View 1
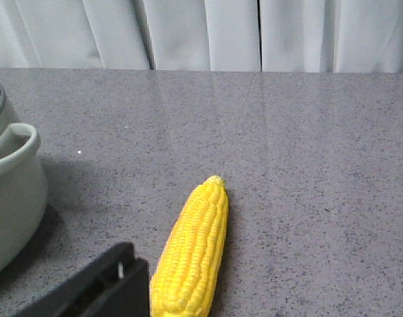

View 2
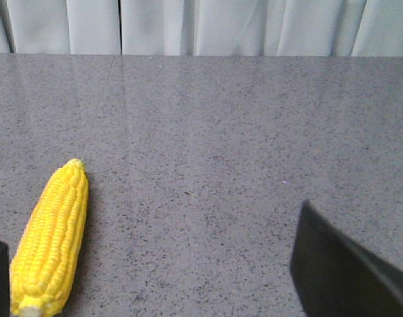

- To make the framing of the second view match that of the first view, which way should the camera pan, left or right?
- left
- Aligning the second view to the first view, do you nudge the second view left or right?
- right
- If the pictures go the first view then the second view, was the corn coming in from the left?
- no
